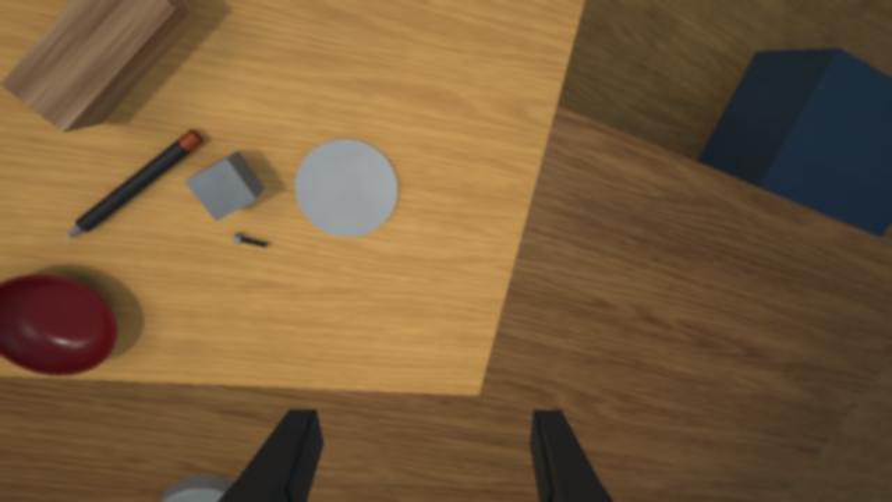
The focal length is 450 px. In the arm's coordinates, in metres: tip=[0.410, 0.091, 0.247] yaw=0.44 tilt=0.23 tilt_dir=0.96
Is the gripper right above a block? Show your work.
Block: pixel (226, 186)
Spot straight below the gripper: (381, 193)
Gap right in the picture ≈ -0.118 m
Gap up in the picture ≈ 0.022 m
Picture right, in the arm's axes = (cos(yaw), sin(yaw)) = (cos(0.44), sin(0.44)) = (0.905, 0.426)
Picture up, in the arm's axes = (-sin(yaw), cos(yaw)) = (-0.426, 0.905)
Move = gap right × picture right + gap up × picture up = -0.118 × (0.905, 0.426) + 0.022 × (-0.426, 0.905) = (-0.116, -0.030) m
New position = tip + move = (0.410, 0.091) + (-0.116, -0.030) = (0.294, 0.061) m
Length of the move = √((-0.116)² + (-0.030)²) = 0.120 m
Lined up (within 0.02 m)? 0.120 ≥ 0.02, so no
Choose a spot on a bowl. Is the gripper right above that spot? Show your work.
Bowl: pixel (55, 325)
Spot straight below the gripper: (381, 193)
Gap right in the picture ≈ -0.292 m
Gap up in the picture ≈ -0.100 m
Picture right, in the arm's axes = (cos(yaw), sin(yaw)) = (cos(0.44), sin(0.44)) = (0.905, 0.426)
Picture up, in the arm's axes = (-sin(yaw), cos(yaw)) = (-0.426, 0.905)
Move = gap right × picture right + gap up × picture up = -0.292 × (0.905, 0.426) + (-0.100) × (-0.426, 0.905) = (-0.222, -0.215) m
New position = tip + move = (0.410, 0.091) + (-0.222, -0.215) = (0.188, -0.124) m
Length of the move = √((-0.222)² + (-0.215)²) = 0.309 m
Lined up (within 0.02 m)? 0.309 ≥ 0.02, so no
